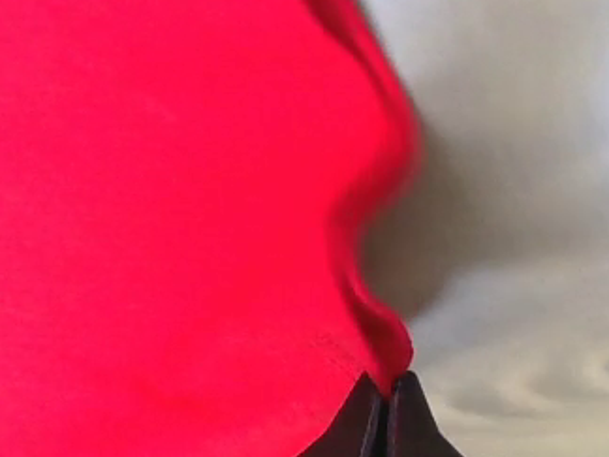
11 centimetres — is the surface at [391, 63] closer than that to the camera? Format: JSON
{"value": false}
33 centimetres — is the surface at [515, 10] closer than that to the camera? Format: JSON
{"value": true}
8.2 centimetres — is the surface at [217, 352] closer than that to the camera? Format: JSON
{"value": false}
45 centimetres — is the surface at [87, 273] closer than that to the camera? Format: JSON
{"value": true}
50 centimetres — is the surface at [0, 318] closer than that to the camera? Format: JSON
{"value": true}
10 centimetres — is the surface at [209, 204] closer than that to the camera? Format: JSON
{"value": false}
